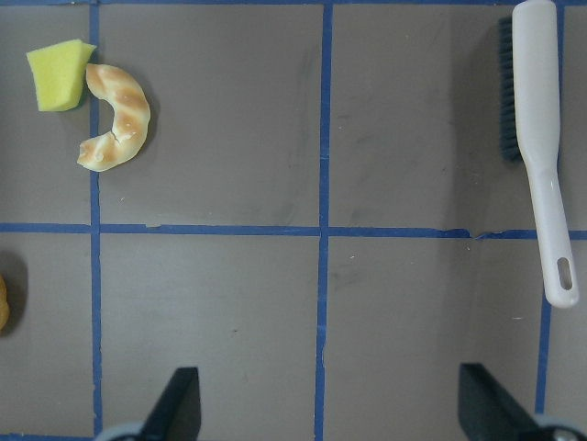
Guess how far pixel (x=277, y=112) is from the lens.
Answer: Somewhere near 44.2 centimeters.
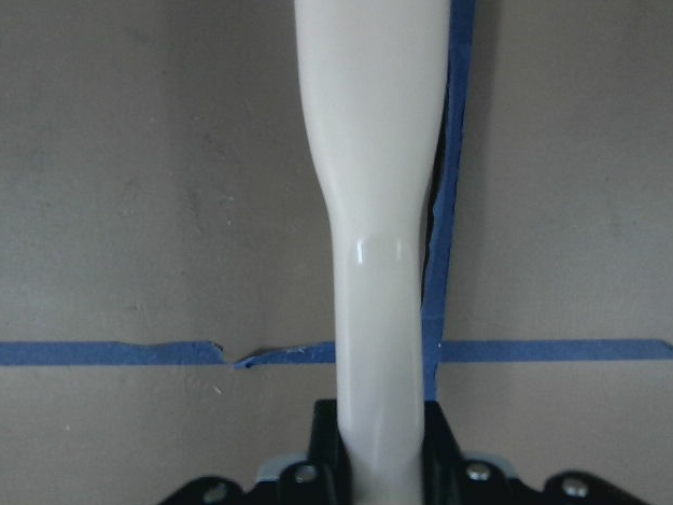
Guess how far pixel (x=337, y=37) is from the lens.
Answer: Somewhere near 11.3 centimeters.
